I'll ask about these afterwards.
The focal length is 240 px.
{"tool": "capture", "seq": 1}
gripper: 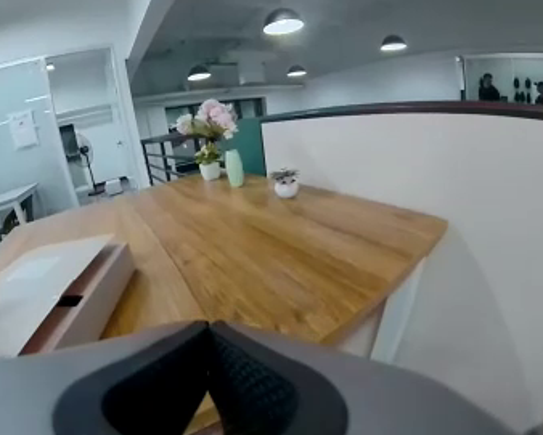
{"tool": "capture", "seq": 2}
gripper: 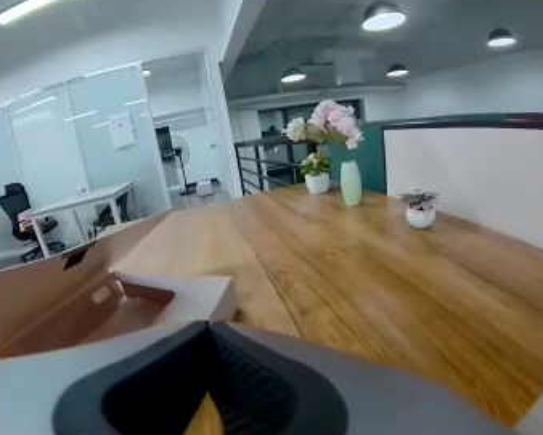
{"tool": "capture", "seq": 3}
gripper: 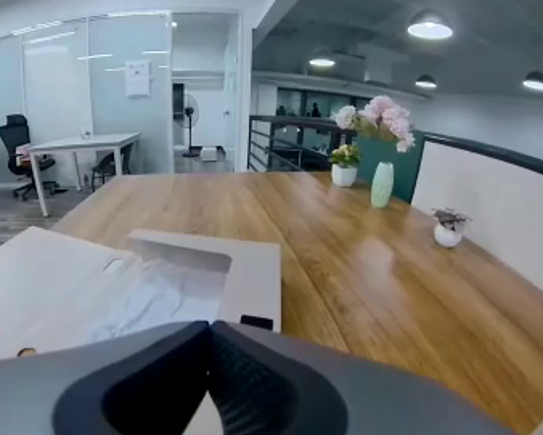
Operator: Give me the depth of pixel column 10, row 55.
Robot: Somewhere near 171.6 cm.
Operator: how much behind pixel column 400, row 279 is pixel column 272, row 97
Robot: Looks like 490.1 cm.
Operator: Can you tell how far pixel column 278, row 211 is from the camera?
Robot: Its depth is about 62.6 cm.
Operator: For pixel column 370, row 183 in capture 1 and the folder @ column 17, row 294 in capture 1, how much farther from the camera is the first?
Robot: It's 39.2 cm deeper.
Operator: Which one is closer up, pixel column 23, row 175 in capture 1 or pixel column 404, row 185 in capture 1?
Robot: Pixel column 404, row 185 in capture 1 is nearer.
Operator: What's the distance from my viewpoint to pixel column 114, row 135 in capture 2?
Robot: It's roughly 272.3 cm from the lens.
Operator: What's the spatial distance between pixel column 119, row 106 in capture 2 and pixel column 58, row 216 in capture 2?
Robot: Close to 185.7 cm.
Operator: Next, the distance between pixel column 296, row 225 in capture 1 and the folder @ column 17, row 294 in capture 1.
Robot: Looks like 49.4 cm.
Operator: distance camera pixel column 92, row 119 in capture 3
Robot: Roughly 252.2 cm from the viewpoint.
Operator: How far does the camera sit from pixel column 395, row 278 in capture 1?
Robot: It's roughly 33.8 cm from the lens.
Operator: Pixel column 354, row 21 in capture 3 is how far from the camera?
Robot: The depth is 410.3 cm.
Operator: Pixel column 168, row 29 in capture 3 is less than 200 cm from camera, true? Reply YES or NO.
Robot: NO
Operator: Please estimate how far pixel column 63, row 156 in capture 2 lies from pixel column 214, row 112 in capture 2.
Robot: Somewhere around 229.8 cm.
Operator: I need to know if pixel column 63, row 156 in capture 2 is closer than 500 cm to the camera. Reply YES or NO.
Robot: YES
